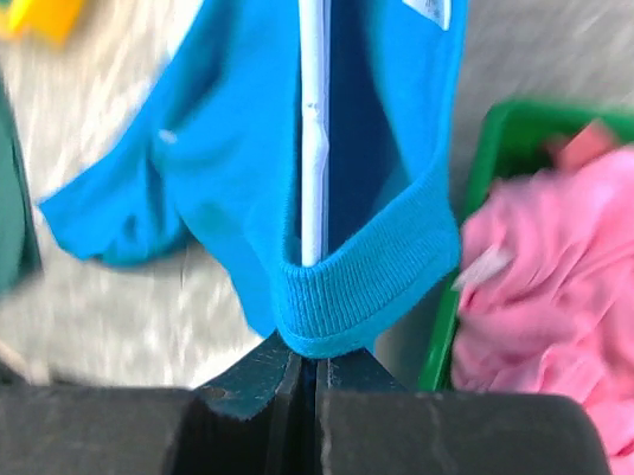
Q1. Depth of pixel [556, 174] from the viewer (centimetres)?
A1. 28.1 centimetres

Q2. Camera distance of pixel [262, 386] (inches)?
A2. 3.1 inches

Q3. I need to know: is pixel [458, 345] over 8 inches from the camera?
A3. Yes

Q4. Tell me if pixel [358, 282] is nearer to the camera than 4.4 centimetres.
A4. No

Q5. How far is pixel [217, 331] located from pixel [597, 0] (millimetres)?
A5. 395 millimetres

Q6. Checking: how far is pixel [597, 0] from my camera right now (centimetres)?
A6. 34.2 centimetres

